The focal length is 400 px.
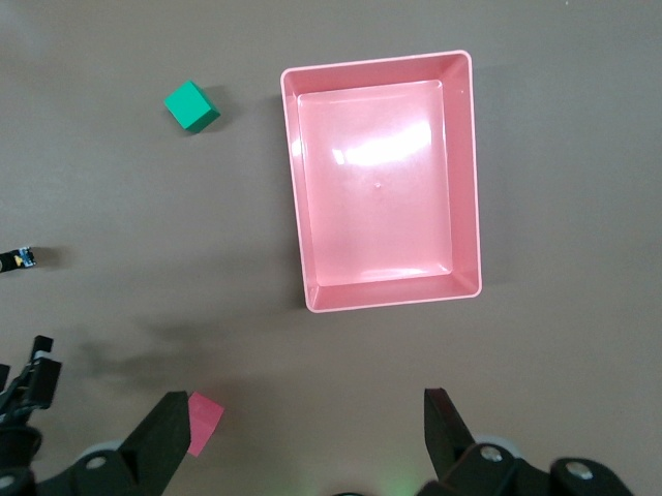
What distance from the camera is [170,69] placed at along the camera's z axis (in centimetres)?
59.2

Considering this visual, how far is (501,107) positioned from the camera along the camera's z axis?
595mm

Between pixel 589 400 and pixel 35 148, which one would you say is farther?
pixel 589 400

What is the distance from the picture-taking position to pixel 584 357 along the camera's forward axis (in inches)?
25.95

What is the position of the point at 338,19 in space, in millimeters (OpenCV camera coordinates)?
(8, -336, 578)

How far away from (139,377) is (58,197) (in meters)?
0.321

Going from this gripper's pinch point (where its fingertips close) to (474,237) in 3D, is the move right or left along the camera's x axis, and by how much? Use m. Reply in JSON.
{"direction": "right", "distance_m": 0.201}

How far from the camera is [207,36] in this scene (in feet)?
1.915

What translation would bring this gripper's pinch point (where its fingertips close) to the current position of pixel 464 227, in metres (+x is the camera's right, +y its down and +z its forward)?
(0.198, -0.091, 0.405)

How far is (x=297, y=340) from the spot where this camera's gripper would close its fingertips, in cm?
50.8

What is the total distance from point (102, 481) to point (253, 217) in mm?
547

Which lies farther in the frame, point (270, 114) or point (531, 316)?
point (531, 316)

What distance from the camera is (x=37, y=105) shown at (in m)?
0.603

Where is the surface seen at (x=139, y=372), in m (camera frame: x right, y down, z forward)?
(-0.330, 0.209, 0.674)

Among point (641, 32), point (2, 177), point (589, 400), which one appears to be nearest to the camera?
point (641, 32)

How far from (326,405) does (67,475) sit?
619mm

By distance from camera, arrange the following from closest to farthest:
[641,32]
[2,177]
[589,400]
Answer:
[641,32], [2,177], [589,400]

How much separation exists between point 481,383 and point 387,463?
216 mm

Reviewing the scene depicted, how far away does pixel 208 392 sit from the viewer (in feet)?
2.227

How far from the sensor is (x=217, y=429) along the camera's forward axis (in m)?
0.690

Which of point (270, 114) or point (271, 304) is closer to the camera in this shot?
point (270, 114)

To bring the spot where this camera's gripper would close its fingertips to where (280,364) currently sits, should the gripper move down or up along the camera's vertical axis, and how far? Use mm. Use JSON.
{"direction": "down", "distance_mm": 132}

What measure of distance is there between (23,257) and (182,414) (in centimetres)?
63.8

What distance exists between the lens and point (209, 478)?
707 millimetres

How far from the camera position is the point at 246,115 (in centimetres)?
60.2

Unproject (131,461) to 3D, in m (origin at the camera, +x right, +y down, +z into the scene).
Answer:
(-0.057, 0.060, 0.112)

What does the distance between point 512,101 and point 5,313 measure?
87.8 centimetres
